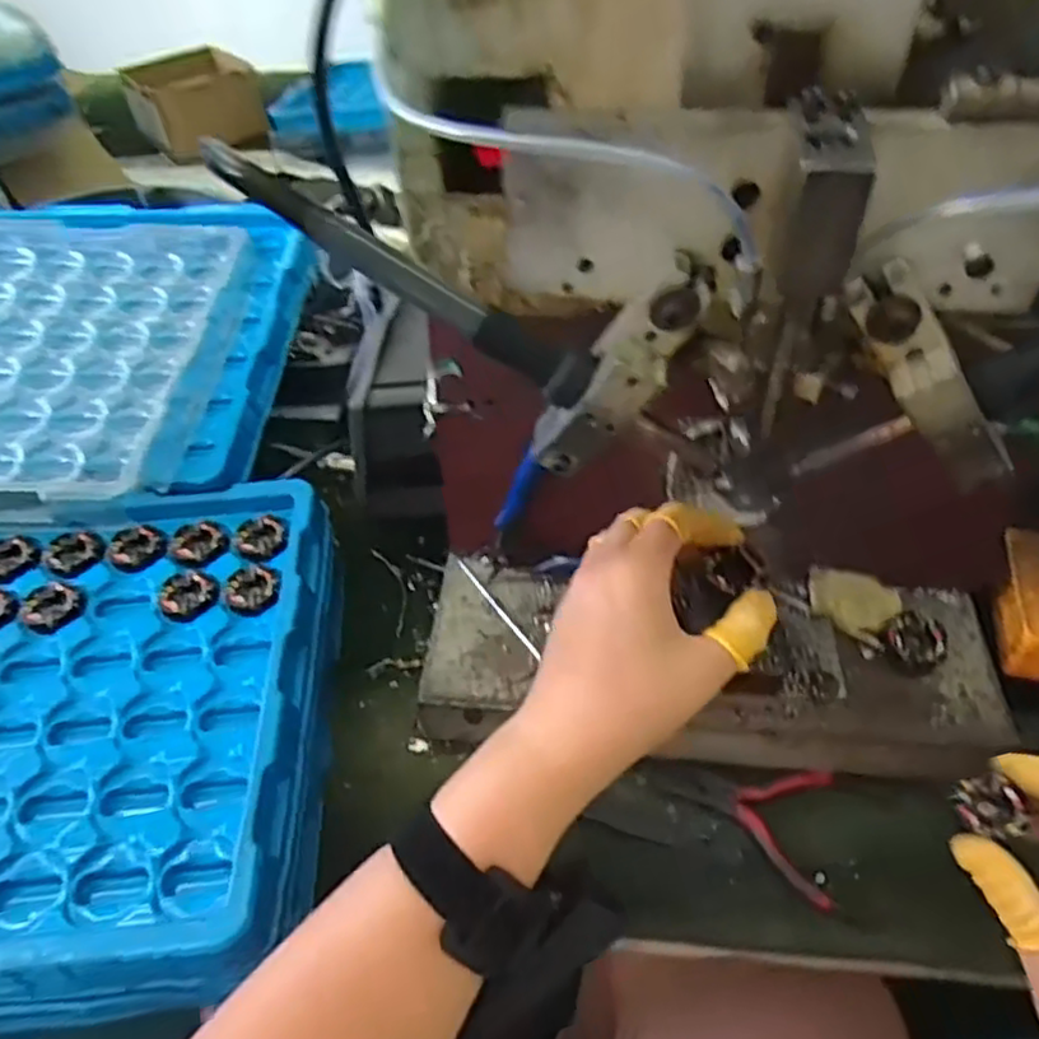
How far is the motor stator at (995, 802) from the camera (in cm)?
34.5
